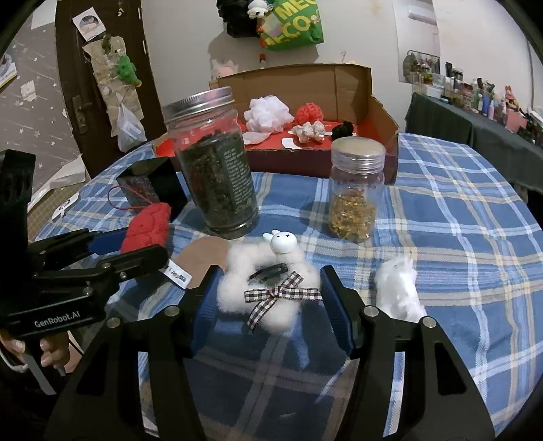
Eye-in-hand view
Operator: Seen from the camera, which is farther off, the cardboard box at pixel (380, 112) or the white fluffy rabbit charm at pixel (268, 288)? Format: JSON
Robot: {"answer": "cardboard box"}
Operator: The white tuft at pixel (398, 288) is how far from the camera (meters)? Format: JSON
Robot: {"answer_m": 0.108}
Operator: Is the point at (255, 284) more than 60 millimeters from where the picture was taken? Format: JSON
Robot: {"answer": true}
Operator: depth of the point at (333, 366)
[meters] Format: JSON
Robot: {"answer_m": 0.093}
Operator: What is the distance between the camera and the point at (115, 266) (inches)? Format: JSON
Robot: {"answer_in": 4.1}
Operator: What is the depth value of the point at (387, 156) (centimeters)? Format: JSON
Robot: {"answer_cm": 19.8}
